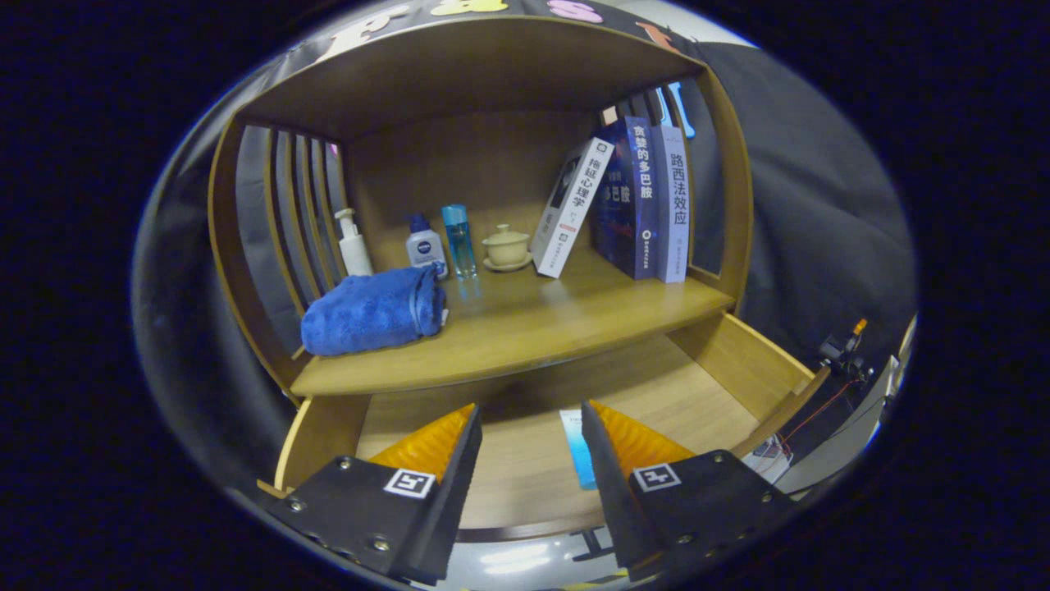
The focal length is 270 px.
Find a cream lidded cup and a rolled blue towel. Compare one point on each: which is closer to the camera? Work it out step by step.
Cream lidded cup: at (506, 246), depth ≈ 41.9 cm
Rolled blue towel: at (372, 310), depth ≈ 24.3 cm
Comparison: 24.3 < 41.9
Answer: rolled blue towel
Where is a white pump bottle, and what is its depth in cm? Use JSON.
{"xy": [354, 245], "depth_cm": 36.6}
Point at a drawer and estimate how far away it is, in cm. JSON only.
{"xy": [738, 361], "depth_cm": 24.9}
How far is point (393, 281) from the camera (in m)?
0.293
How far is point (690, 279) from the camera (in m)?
0.337
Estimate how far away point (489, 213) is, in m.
0.489
